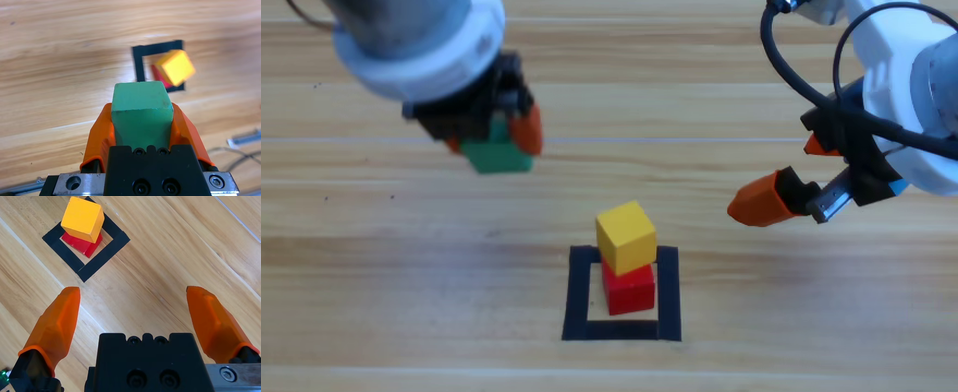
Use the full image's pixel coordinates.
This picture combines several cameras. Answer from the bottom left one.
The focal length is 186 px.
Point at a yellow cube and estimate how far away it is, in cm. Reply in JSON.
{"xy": [82, 218], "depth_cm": 22.1}
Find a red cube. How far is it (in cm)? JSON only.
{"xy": [83, 243], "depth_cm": 26.0}
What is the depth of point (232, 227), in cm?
30.5
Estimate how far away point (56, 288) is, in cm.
29.7
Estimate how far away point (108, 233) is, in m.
0.302
